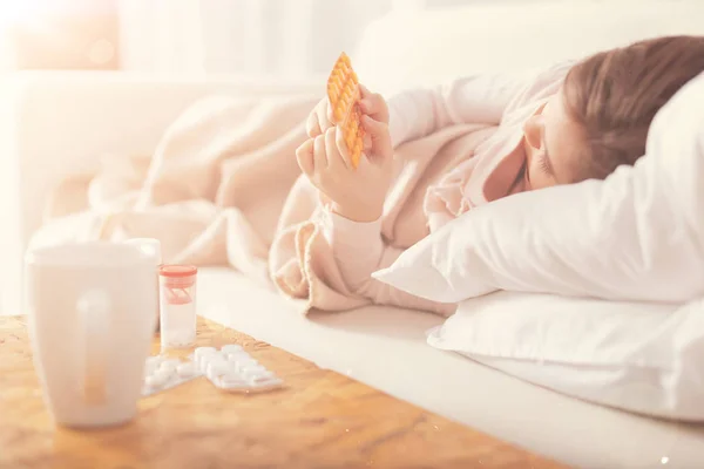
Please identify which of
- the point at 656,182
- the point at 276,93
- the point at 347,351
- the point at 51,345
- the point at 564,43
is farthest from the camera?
the point at 276,93

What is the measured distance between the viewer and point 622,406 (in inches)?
25.4

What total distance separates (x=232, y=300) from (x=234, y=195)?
39 centimetres

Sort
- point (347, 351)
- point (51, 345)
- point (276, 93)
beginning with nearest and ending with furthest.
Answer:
1. point (51, 345)
2. point (347, 351)
3. point (276, 93)

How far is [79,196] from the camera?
1645mm

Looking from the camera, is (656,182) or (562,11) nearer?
(656,182)

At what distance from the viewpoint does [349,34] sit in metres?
1.96

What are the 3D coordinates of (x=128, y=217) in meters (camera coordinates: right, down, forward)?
(-0.35, -0.03, 1.31)

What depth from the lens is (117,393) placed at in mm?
549

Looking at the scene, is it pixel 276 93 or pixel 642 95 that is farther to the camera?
pixel 276 93

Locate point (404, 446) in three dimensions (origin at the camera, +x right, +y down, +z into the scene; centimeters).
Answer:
(3, 14, 54)

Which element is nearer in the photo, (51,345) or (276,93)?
(51,345)

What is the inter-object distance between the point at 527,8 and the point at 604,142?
479mm

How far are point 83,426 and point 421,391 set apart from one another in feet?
0.93

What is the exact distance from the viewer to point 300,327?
939 millimetres

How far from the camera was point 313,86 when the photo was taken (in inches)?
70.6

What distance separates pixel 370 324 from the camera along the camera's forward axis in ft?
3.03

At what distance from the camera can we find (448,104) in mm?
1098

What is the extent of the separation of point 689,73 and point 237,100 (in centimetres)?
96

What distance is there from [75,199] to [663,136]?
1.24 metres

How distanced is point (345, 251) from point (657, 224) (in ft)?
1.42

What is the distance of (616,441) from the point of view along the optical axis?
60 cm

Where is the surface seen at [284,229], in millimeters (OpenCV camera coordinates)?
(-94, -7, 1183)
